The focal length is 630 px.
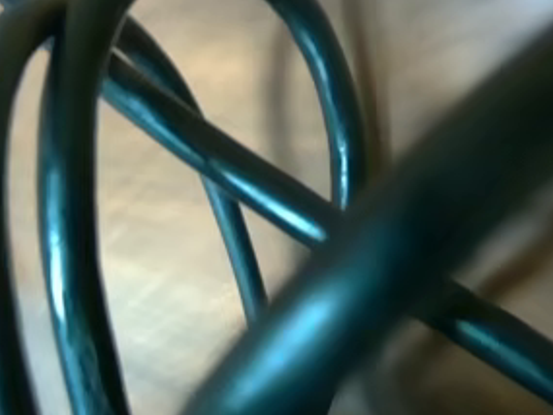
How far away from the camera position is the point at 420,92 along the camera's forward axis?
0.275 ft

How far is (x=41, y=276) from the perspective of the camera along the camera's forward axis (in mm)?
176

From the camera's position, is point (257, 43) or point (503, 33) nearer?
point (503, 33)

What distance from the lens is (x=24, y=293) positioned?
0.612ft

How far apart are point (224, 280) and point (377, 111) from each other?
0.161 ft

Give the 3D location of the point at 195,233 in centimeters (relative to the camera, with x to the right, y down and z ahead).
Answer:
(-1.6, 0.5, 12.4)

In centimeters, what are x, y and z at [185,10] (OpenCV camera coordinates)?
(-1.6, -3.3, 10.8)

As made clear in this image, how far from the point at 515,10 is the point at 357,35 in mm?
21

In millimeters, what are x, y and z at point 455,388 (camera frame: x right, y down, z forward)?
(26, 27, 93)

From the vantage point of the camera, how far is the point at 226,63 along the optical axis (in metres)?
0.105

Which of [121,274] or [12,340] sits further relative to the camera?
[121,274]

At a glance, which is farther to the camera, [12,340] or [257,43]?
[257,43]

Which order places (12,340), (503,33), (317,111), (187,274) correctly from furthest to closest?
(187,274) → (317,111) → (503,33) → (12,340)

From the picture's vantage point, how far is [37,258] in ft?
0.570

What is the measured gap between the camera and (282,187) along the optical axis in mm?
74

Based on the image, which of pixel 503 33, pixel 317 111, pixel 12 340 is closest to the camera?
pixel 12 340

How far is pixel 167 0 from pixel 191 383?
0.266 feet

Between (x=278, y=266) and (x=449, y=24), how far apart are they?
0.050 m

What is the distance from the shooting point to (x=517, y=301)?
0.083 m

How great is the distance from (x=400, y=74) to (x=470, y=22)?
11 mm

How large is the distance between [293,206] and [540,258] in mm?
32

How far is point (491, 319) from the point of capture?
0.241ft

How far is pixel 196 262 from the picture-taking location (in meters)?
0.126
